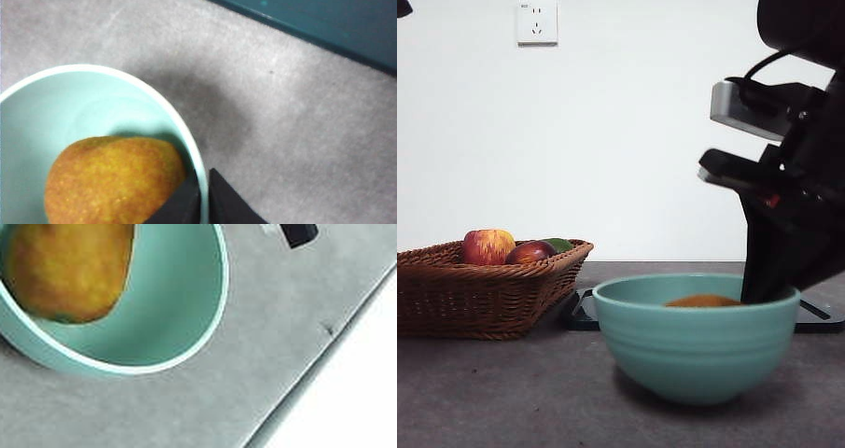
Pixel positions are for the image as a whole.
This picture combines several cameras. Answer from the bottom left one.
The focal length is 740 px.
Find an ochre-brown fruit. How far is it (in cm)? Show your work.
Pixel: (69, 244)
Edges: (11, 232), (130, 259)
Apparent size = √((130 − 11)² + (259 − 232)²) = 122 px
Actual size ≈ 5.4 cm
Distance = focal length × actual size / apparent size = 740 × 5.4 / 122 = 32.8 cm
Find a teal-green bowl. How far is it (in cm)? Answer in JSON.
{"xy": [188, 312], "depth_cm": 33.4}
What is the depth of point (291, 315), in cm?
43.0
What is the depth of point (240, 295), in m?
0.415
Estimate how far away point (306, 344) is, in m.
0.428
